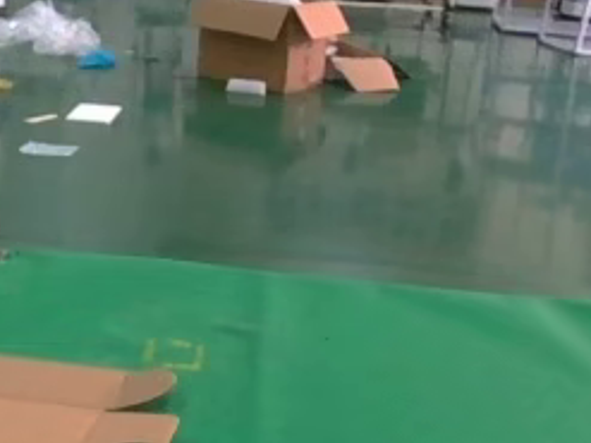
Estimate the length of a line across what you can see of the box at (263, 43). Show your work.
Physical span ≈ 56.6 cm
Edge pixels: (199, 38), (325, 49)
Span in the image = √((325 - 199)² + (49 - 38)²) = 126 px
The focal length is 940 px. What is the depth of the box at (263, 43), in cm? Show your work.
Distance = focal length · physical span / span in the image = 940 · 56.6 / 126 = 422.3 cm
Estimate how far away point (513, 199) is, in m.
3.154
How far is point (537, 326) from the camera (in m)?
0.699
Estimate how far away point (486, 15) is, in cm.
557.9
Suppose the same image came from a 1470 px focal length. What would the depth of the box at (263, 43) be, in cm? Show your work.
Distance = focal length · physical span / span in the image = 1470 · 56.6 / 126 = 660.3 cm
